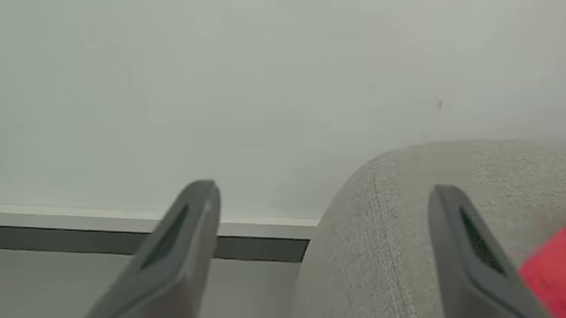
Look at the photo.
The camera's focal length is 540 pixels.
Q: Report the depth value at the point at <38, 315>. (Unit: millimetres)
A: 633 mm
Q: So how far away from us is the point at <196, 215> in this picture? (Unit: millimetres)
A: 97 mm
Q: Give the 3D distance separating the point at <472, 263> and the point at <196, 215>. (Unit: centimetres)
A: 4.8 cm
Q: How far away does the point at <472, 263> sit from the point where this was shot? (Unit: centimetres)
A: 8.3 cm
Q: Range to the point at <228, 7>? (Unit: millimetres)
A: 562 mm
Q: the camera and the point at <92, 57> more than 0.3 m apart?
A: Yes
